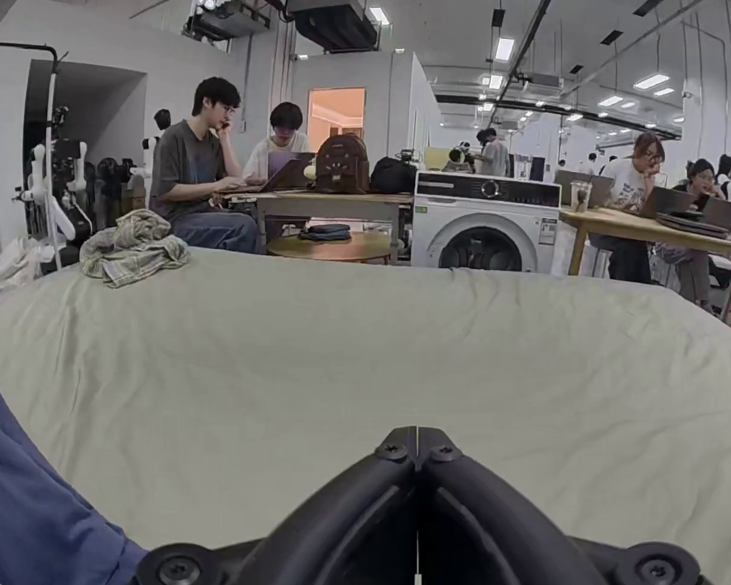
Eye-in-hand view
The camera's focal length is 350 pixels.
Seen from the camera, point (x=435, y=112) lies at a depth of 7.23 meters.
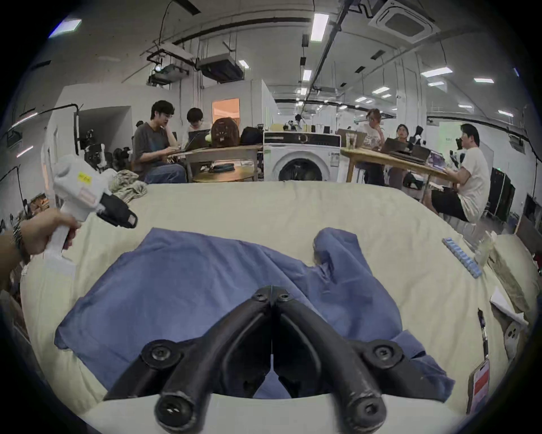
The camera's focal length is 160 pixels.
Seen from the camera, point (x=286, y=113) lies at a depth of 6.66 meters.
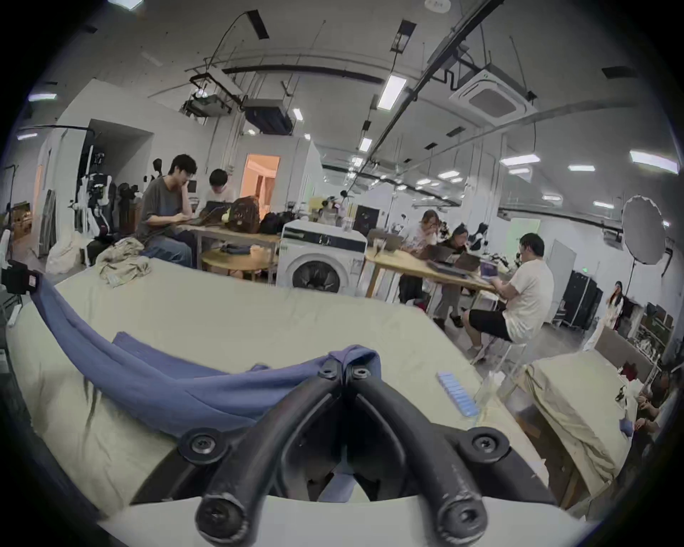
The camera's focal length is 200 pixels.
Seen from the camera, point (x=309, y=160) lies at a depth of 5.77 meters.
